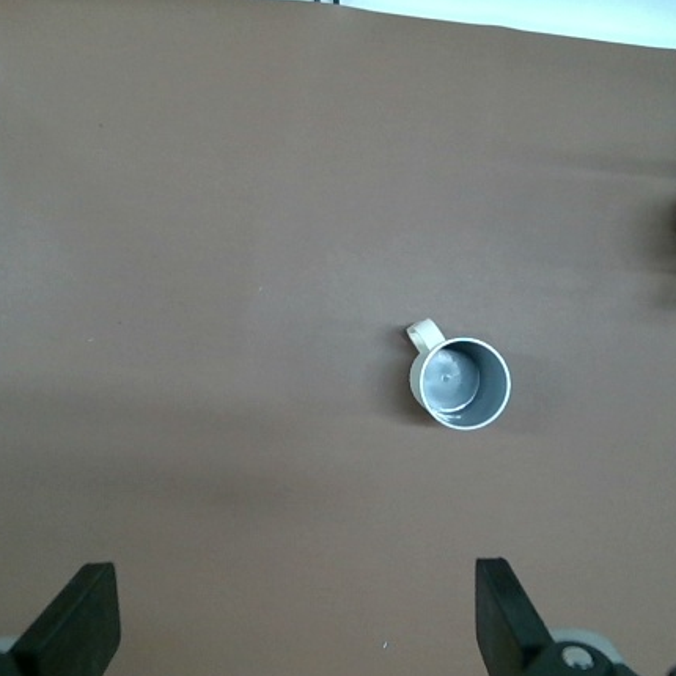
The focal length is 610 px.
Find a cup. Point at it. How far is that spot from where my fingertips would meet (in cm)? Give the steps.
Where the fingertips would meet: pixel (298, 569), depth ≈ 16.4 cm
Cup: pixel (458, 376), depth ≈ 62.8 cm
Ahead = object depth - fingertip depth = 62.8 - 16.4 = 46.4 cm
Right of the fingertips ≈ 13.4 cm
Down from the fingertips ≈ -3.1 cm
Total distance = √(ahead² + right² + down²) = √(46.4² + 13.4² + (-3.1)²) = 48.4 cm
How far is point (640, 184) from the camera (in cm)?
63.3
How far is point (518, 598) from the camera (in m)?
0.127
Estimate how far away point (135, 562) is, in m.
0.637
